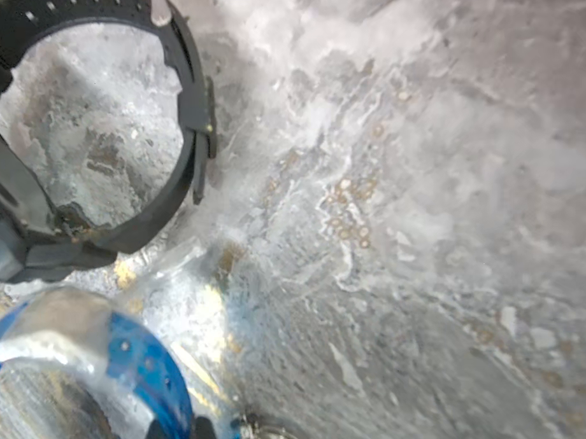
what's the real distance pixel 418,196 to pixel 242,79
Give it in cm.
5.4

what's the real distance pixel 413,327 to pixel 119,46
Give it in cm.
11.1

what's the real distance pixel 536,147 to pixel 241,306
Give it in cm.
7.9

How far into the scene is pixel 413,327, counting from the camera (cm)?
11.8

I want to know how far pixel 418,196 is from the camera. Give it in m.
0.117

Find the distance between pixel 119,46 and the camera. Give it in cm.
12.3

